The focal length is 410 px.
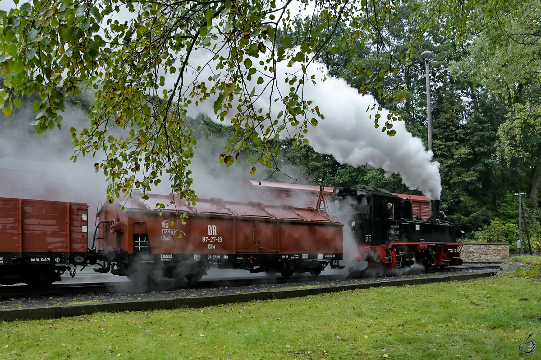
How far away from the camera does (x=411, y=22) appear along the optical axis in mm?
34000

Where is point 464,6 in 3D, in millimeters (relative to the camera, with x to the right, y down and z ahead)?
(4313, -3852, 9164)

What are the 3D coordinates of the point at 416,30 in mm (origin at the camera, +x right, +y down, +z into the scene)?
(3434, -3518, 9680)

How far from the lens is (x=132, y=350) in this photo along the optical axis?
5.16 meters

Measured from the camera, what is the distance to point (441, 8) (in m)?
9.52

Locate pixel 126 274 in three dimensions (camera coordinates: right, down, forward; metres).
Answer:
(-3.68, 2.43, 10.55)

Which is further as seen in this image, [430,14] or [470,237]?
[470,237]

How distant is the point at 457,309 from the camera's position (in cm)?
802

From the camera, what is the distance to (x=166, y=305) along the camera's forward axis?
796 centimetres

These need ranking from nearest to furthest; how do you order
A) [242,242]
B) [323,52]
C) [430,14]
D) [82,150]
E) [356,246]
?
[82,150] < [323,52] < [430,14] < [242,242] < [356,246]

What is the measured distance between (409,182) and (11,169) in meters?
14.8

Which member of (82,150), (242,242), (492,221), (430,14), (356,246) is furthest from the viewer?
(492,221)

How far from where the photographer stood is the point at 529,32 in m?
14.5

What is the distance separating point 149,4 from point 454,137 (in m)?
33.3

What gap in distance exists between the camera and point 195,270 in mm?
11648

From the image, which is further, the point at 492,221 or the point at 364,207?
the point at 492,221

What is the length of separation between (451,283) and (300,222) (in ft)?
16.0

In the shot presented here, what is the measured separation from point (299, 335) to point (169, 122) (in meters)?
3.54

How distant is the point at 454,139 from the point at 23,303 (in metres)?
33.2

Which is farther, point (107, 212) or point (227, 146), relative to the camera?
point (107, 212)

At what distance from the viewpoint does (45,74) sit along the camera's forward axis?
12.0 feet

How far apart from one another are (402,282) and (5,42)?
1128 centimetres

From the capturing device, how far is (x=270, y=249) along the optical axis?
1250 cm
